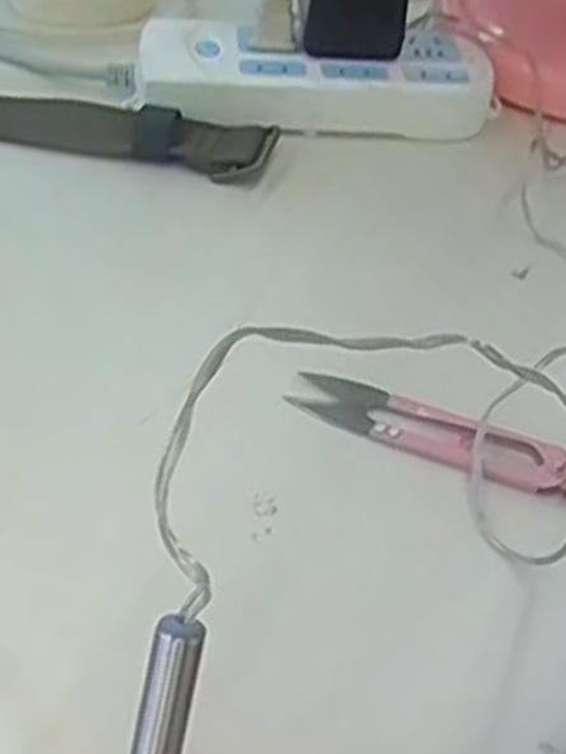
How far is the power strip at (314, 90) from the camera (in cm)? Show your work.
Endpoints: (135, 69), (494, 85)
Real span ~ 19.0 cm
Apparent span = sqrt((494 - 135)**2 + (85 - 69)**2) = 359 px
Focal length ~ 1010 px
Depth = focal length * real span / apparent span = 1010 * 19.0 / 359 = 53.5 cm
